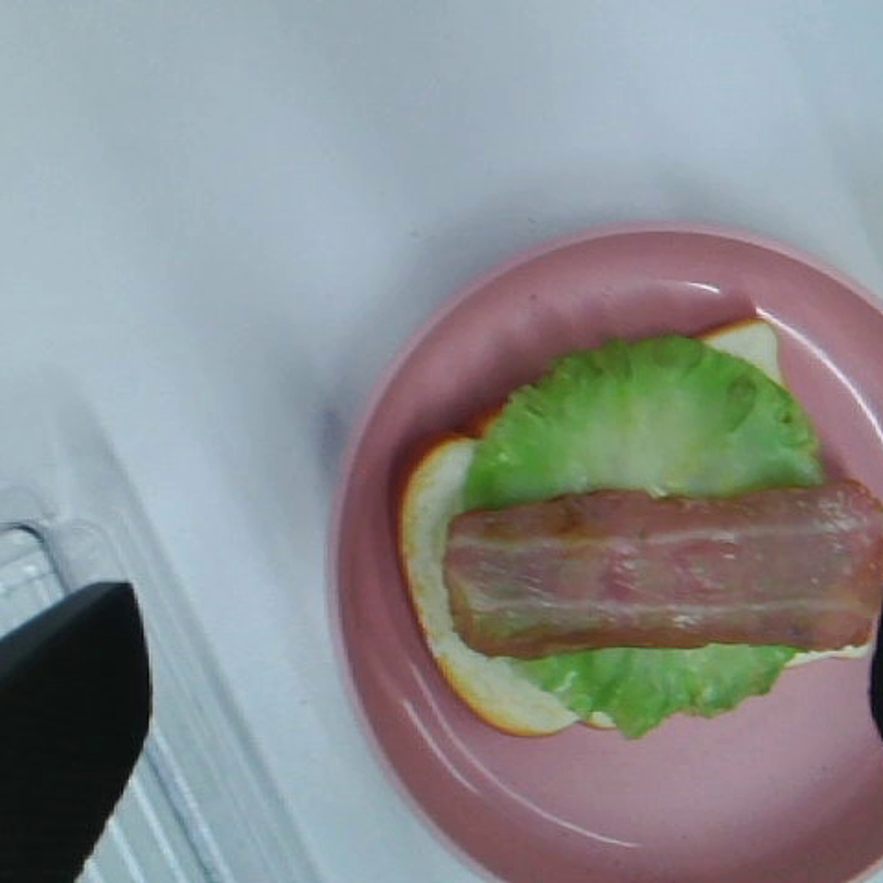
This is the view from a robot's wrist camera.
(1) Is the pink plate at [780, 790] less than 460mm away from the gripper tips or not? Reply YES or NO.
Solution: YES
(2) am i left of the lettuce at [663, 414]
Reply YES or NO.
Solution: YES
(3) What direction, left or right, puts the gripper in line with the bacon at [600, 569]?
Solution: Right, I think.
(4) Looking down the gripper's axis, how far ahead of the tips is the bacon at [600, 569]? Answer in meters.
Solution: The bacon at [600, 569]: 0.125m.
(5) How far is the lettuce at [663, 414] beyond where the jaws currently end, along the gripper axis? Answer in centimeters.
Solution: The lettuce at [663, 414] is 14.9cm ahead.
